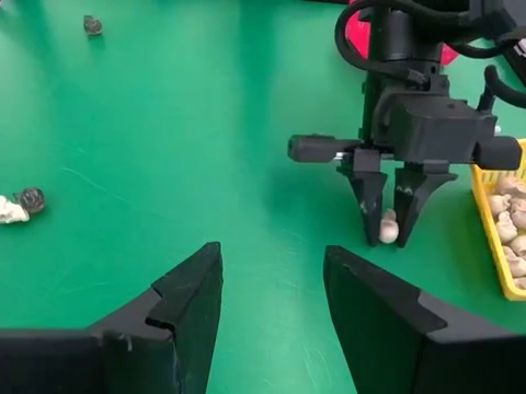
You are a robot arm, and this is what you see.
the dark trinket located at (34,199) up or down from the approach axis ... down
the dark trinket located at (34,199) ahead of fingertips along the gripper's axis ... 7 inches
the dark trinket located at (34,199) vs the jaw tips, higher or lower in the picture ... higher
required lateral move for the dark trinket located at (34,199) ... left
